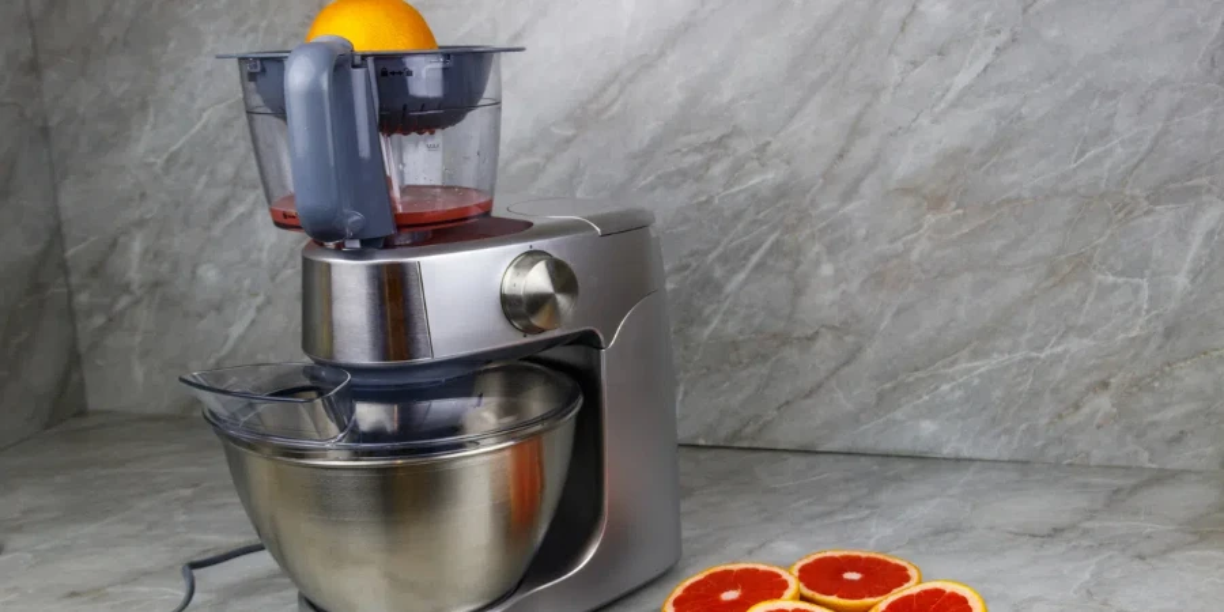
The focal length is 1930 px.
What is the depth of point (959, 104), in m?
1.526
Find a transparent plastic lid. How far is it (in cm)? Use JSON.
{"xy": [382, 408], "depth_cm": 122.3}
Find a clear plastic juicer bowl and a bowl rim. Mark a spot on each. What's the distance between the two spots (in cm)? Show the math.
Clear plastic juicer bowl: at (401, 127), depth ≈ 121.3 cm
Bowl rim: at (411, 448), depth ≈ 117.9 cm
Difference in the image plane ≈ 19.9 cm
Depth difference = 121.3 - 117.9 = 3.4 cm
Straight-line distance = sqrt(difference in the image plane^2 + depth difference^2) = sqrt(19.9^2 + 3.4^2) = 20.2 cm
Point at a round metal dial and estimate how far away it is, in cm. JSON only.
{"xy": [539, 291], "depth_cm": 122.1}
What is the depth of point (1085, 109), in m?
1.496
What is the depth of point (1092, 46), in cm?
148.1
